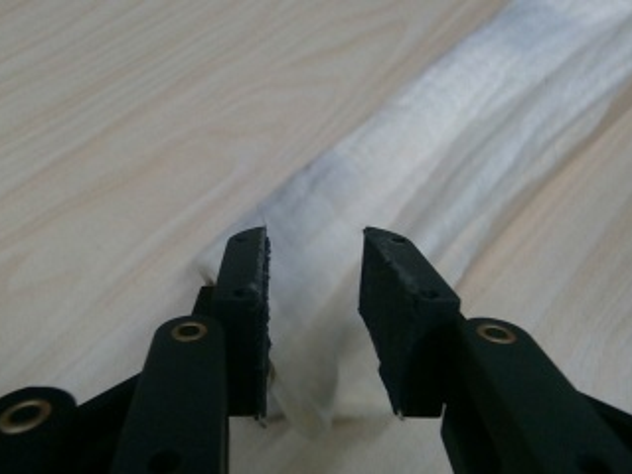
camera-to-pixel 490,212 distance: 0.18 metres
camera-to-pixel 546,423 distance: 0.05 metres
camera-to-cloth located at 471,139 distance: 0.19 metres
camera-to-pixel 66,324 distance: 0.15 metres
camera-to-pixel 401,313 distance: 0.08 metres
